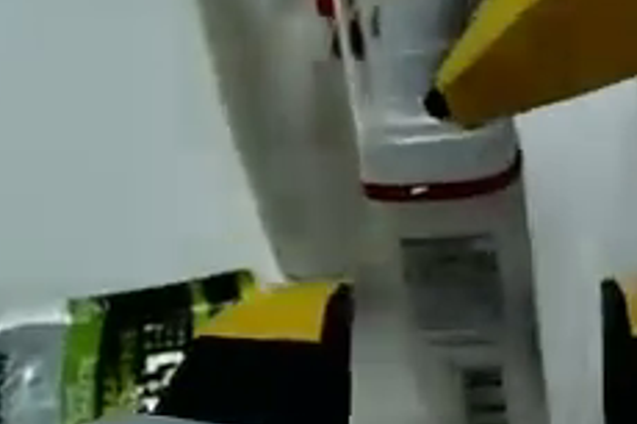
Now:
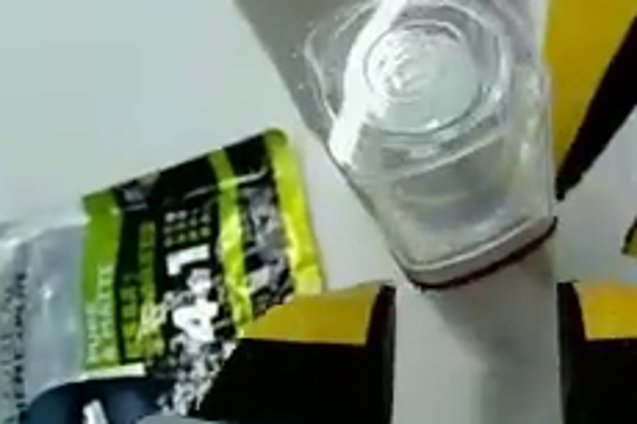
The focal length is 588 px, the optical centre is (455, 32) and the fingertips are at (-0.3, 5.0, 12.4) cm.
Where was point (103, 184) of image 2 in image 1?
[88, 292]
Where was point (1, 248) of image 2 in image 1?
out of view
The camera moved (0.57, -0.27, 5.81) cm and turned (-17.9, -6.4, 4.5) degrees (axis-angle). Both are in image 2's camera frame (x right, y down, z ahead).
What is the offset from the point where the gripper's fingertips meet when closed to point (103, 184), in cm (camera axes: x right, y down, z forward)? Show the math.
In image 1: (88, 292)
Lens distortion: too large to triangulate
Depth ≈ 20.2 cm
Right of the camera ≈ -14.3 cm
Down from the camera ≈ 6.1 cm
Offset = (right, down, depth) - fingertips = (-14.3, 6.1, 20.2) - (-0.3, 5.0, 12.4) = (-14.0, 1.1, 7.8) cm
Between the fingers? no
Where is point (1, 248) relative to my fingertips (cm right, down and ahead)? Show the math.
In image 1: out of view, so can't triangulate
Depth ≈ 18.5 cm
Right of the camera ≈ -19.7 cm
Down from the camera ≈ 9.3 cm
Offset = (right, down, depth) - fingertips = (-19.7, 9.3, 18.5) - (-0.3, 5.0, 12.4) = (-19.4, 4.3, 6.1) cm
Between the fingers? no
